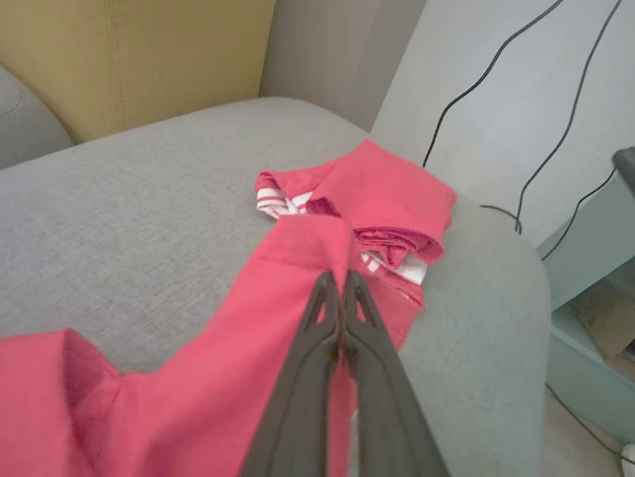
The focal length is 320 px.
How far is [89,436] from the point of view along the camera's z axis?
15.7 cm

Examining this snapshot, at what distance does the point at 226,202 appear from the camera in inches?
13.03

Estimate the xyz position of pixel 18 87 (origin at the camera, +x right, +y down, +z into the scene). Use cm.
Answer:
(-40.1, -20.2, 44.6)

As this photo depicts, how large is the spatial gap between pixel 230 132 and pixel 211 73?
168 millimetres

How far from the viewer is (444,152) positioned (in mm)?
787

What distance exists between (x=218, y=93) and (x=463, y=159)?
1.878 ft

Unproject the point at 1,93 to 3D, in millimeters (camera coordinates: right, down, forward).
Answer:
(-405, -186, 425)

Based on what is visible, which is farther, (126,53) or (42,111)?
(42,111)

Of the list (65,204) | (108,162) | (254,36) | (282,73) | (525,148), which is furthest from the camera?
(525,148)

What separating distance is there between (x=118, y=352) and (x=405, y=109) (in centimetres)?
77.0

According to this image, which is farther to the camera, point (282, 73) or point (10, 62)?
point (282, 73)

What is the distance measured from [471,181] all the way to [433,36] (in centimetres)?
34.0

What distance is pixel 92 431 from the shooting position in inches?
6.23

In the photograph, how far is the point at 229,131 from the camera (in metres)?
0.408

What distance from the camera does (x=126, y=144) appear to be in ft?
1.180

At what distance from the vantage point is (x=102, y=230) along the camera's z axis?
0.265 metres

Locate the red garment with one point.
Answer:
(206, 385)

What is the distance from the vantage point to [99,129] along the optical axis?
1.471 feet
